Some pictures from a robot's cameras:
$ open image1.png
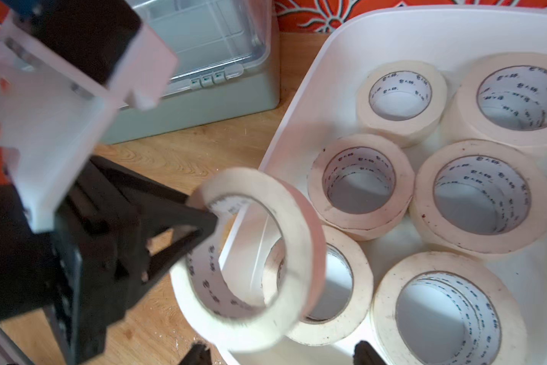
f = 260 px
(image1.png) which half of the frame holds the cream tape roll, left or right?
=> right
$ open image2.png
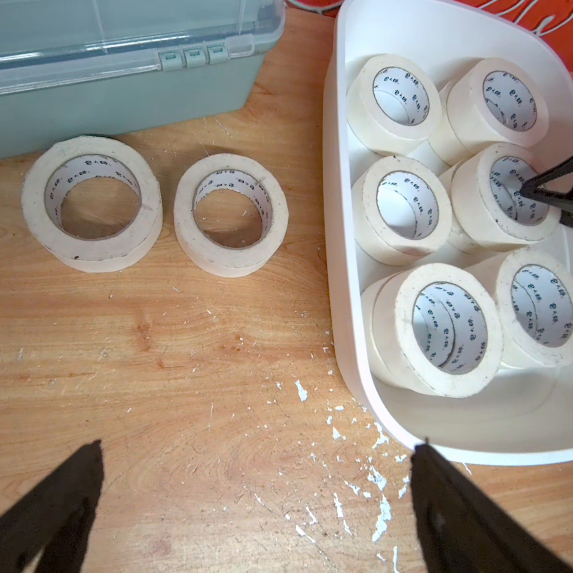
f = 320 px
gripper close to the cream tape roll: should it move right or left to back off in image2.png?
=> left
